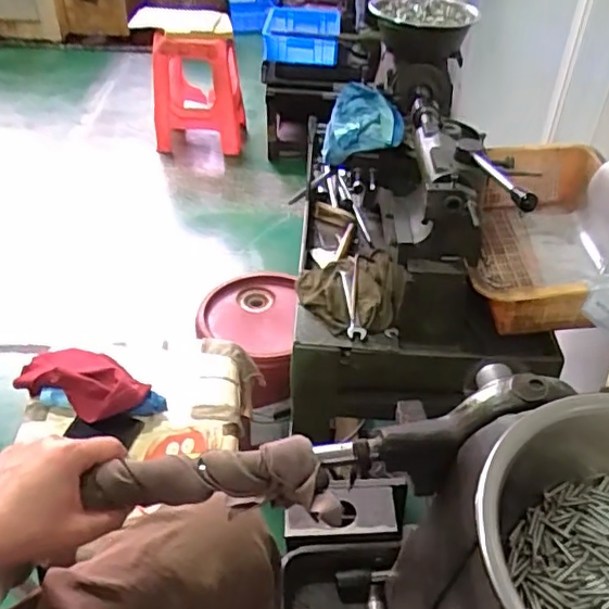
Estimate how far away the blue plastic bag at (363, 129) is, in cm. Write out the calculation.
Edges: (345, 84), (345, 161)
Physical size ≈ 11.3 cm
Size in the image = 161 − 84 = 77 px
Focal length ≈ 620 px
Depth = focal length × physical size ÷ size in the image = 620 × 11.3 ÷ 77 = 91.0 cm
